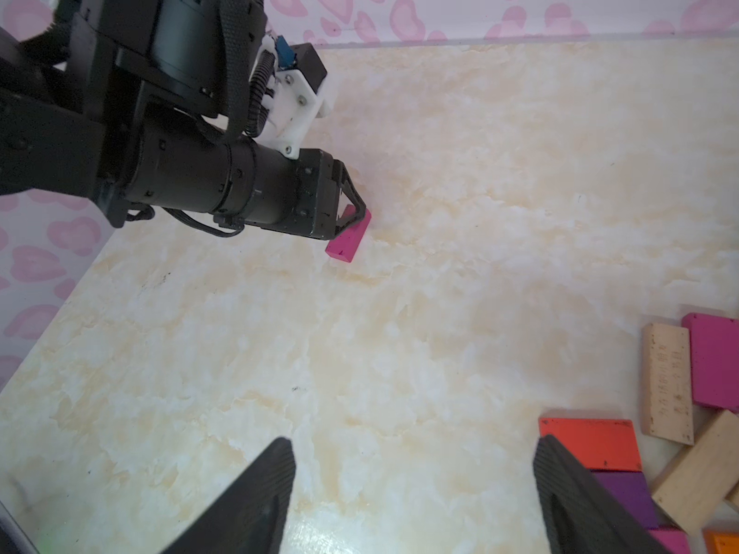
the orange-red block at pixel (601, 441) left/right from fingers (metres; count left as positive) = -0.14
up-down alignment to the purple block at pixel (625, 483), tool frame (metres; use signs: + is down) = 0.12
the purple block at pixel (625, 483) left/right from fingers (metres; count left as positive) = -0.14
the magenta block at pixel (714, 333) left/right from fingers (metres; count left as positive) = -0.22
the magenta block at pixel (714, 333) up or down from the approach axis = down
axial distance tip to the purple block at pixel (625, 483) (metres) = 0.07
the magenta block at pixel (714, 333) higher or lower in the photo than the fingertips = higher
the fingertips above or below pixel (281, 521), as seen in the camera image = above
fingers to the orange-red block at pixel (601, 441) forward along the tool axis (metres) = 0.09
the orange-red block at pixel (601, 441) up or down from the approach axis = down
